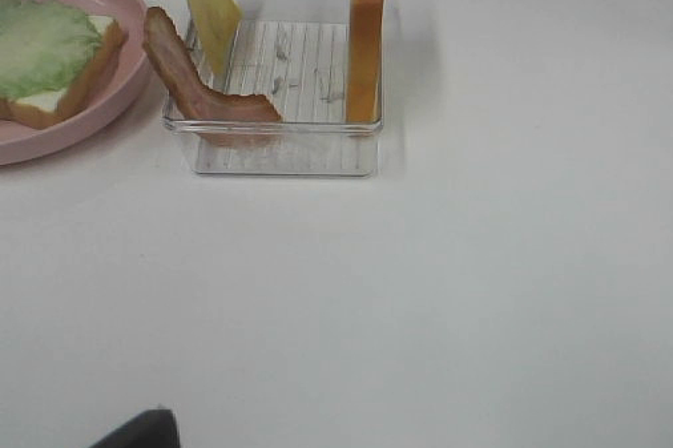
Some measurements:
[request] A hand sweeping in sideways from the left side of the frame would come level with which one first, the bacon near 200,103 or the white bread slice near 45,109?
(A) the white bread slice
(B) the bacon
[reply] (A)
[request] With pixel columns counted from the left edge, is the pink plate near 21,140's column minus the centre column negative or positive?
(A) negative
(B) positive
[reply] (A)
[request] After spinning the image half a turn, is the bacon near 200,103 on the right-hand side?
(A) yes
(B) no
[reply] (A)
